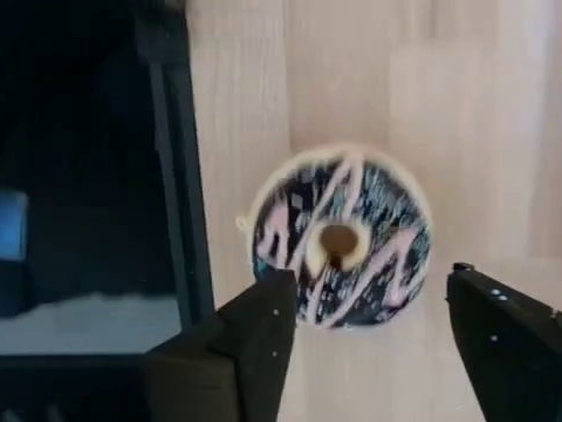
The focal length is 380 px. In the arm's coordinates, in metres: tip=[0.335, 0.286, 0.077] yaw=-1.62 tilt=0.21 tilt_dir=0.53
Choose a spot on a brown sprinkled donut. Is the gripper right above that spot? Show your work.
Brown sprinkled donut: pixel (340, 238)
Where the gripper would land: (374, 239)
Gap right in the picture ≈ -0.014 m
Gap up in the picture ≈ 0.000 m
Picture right, in the arm's axes = (cos(yaw), sin(yaw)) = (cos(-1.62), sin(-1.62)) = (-0.049, -0.999)
Picture up, in the arm's axes = (-sin(yaw), cos(yaw)) = (0.999, -0.049)
Move = gap right × picture right + gap up × picture up = -0.014 × (-0.049, -0.999) + 0.000 × (0.999, -0.049) = (0.001, 0.014) m
Target = tip + move = (0.335, 0.286) + (0.001, 0.014) = (0.336, 0.300) m
Distance to move = √(0.001² + 0.014²) = 0.014 m
Lined up (within 0.02 m)? 0.014 < 0.02, so yes
